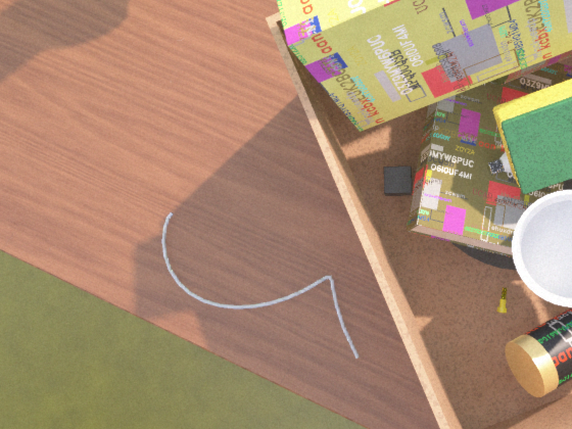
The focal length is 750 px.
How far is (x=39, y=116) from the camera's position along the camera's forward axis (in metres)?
0.853

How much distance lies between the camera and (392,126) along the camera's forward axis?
2.549 ft

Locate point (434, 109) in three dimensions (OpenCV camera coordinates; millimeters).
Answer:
(136, -96, 679)

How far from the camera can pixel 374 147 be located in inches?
30.67

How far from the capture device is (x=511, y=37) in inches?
21.64

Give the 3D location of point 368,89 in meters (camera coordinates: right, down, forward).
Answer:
(0.064, -0.097, 0.578)

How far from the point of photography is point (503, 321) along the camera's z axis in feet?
2.441

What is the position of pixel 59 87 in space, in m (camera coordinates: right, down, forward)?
(-0.254, -0.143, 0.851)

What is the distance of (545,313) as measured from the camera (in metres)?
0.737

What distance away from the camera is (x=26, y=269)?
1.676 metres

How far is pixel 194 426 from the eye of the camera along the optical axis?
1.584 meters

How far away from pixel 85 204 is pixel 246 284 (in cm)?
20.2

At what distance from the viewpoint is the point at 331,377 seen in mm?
774
